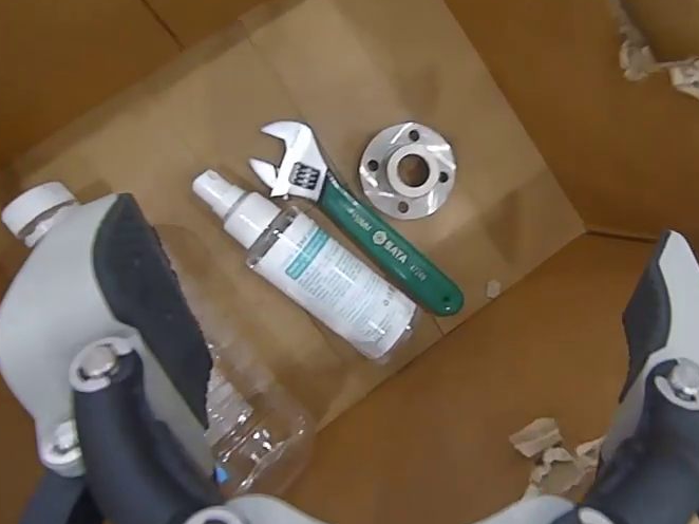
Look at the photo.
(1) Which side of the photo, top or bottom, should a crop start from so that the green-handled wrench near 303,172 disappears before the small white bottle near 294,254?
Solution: Top.
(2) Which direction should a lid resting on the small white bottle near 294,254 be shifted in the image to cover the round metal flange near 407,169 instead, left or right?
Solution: Right.
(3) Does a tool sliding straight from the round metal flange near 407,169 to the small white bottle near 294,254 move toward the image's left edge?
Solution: Yes.
